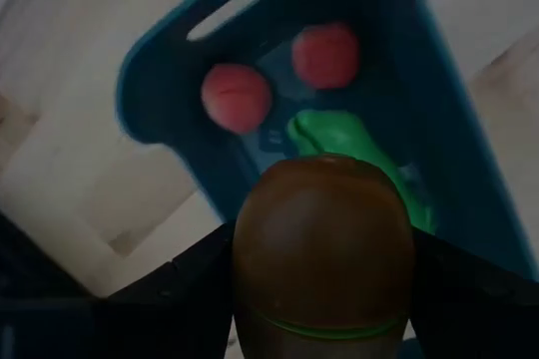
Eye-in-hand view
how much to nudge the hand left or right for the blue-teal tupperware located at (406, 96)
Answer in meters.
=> right 0.044 m
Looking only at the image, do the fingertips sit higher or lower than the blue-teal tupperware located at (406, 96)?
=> lower
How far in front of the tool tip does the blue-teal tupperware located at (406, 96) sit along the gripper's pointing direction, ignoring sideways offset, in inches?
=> 2.1 in
